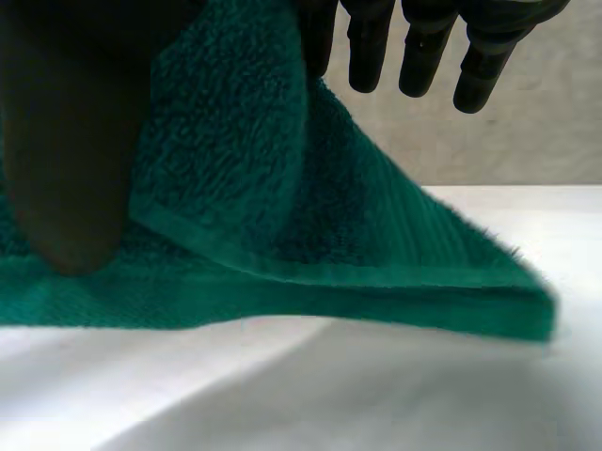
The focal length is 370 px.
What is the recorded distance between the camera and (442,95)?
0.604m

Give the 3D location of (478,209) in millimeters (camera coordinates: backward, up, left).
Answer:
(-472, 17, -231)

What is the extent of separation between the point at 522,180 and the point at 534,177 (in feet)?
0.056

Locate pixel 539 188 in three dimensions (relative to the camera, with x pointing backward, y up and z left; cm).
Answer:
(-51.4, 4.8, -33.8)

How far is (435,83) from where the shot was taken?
1.988 feet

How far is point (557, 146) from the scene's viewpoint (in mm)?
508

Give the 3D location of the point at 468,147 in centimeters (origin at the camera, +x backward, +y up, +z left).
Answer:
(-59.5, 12.2, -27.6)

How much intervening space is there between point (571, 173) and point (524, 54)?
6.94 inches

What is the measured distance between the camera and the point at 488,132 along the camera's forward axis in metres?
0.567

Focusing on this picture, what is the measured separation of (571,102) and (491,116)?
100mm

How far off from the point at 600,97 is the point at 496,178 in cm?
16.1

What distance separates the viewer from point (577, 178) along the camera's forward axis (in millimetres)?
502

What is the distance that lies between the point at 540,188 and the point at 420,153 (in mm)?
204

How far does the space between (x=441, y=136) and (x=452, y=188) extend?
0.295ft

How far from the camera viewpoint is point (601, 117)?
467mm

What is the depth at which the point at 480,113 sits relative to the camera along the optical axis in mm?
569

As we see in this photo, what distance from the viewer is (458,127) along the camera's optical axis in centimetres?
59.9

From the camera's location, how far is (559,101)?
493 millimetres
